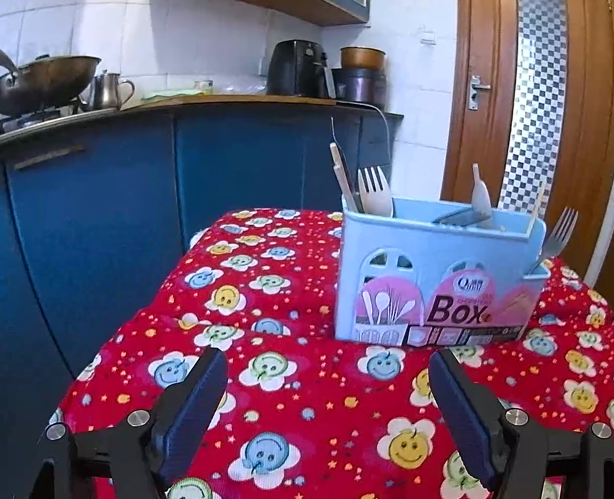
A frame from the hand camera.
Question: From where the camera is, is the wooden door at [539, 110] the more distant one compared to the light blue utensil box at [436, 269]?
Answer: yep

Question: Along the viewing direction, how far away is the black air fryer at [297, 68]? (in inches) Roughly is fine. Number only.
Answer: 45

Question: Would you say the metal fork at [557, 234] lies more than 4 inches from where the camera is?
Answer: yep

